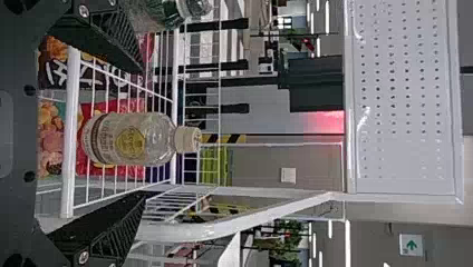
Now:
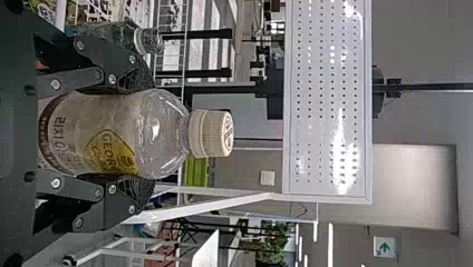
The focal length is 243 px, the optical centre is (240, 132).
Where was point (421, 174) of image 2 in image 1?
hidden
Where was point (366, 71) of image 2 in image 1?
[448, 41]
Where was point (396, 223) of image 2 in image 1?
[428, 220]
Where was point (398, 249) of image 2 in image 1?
[427, 247]
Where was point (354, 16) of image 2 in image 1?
out of view
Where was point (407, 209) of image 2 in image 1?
[440, 205]
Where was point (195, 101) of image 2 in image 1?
[210, 97]
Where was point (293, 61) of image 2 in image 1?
[354, 33]
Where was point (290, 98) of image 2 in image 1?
[352, 78]
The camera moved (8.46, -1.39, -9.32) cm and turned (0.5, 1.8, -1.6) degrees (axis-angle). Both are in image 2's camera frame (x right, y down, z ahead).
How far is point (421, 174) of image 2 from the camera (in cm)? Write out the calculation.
Same point in image 1: hidden, so can't triangulate
Estimated depth ≈ 195.9 cm
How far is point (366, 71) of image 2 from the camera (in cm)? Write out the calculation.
Same point in image 1: (448, 41)
Lens distortion: small
Without the rotation = (448, 41) rotated by (-0.5, -1.8, 1.6) degrees = (437, 51)
Parallax in x = 437 - 366 = 71 px
Pixels from centre = 437 - 240 = 197 px
Depth = (focal length · move right - pixels from centre · move ahead) / parallax = (243 · 8.46 - 197 · (-9.32)) / 71 = (2055.78 - (-1836.04)) / 71 = 3891.82 / 71 = 54.8 cm
